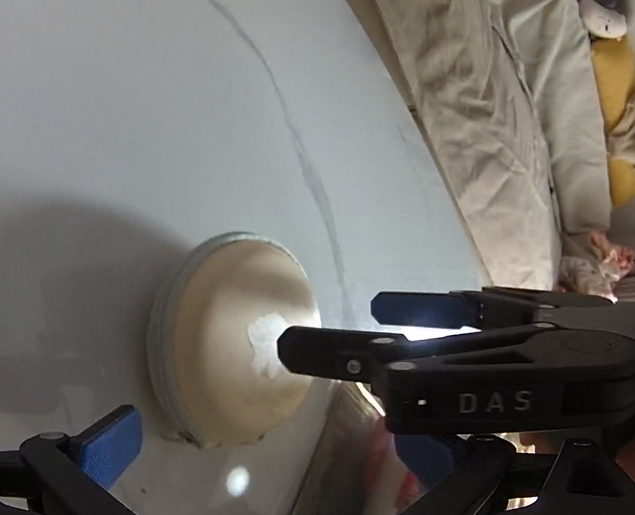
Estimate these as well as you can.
Who is nearer to the camera, the shiny metal box @ column 344, row 446 or the bed @ column 492, row 59?

The shiny metal box

How much distance separates the camera from the disc @ column 230, row 345?

17.8 cm

Let me know whether the spot at pixel column 537, row 222 is farther from the camera than 300 cm.

No

Need depth of the spot at pixel column 261, row 49 from the camera.

27.9 cm

How far does the camera sit from the spot at pixel column 358, row 204?

36.4 cm

Checking: how far is the spot at pixel column 43, row 200 from my camera right now?

15.4 cm

Depth estimate for the spot at pixel column 605, row 139, please.

139.6 cm

How far back from the lens is the spot at pixel column 602, row 275?

154.6 cm

